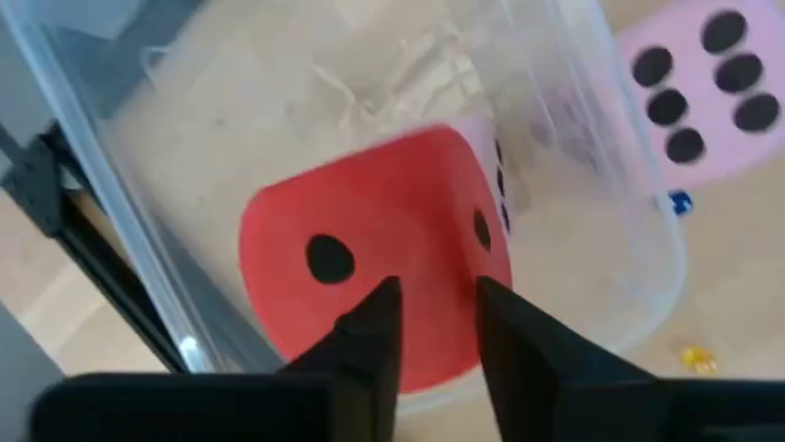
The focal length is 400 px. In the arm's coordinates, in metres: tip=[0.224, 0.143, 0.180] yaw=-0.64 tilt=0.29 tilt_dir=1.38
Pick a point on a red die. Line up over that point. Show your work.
Red die: at (356, 246)
Where the gripper would land: (432, 294)
Offset right in the picture ≈ -0.022 m
Offset up in the picture ≈ 0.013 m
Picture right, in the arm's axes = (cos(yaw), sin(yaw)) = (cos(-0.64), sin(-0.64)) = (0.802, -0.597)
Picture up, in the arm's axes = (-sin(yaw), cos(yaw)) = (0.597, 0.802)
Move = offset right * picture right + offset up * picture up = -0.022 * (0.802, -0.597) + 0.013 * (0.597, 0.802) = (-0.010, 0.024) m
Goal = tip + move = (0.224, 0.143) + (-0.010, 0.024) = (0.214, 0.167) m
Distance to move = sqrt((-0.010)^2 + 0.024^2) = 0.026 m
Lined up already (within 0.02 m)? 0.026 >= 0.02, so no
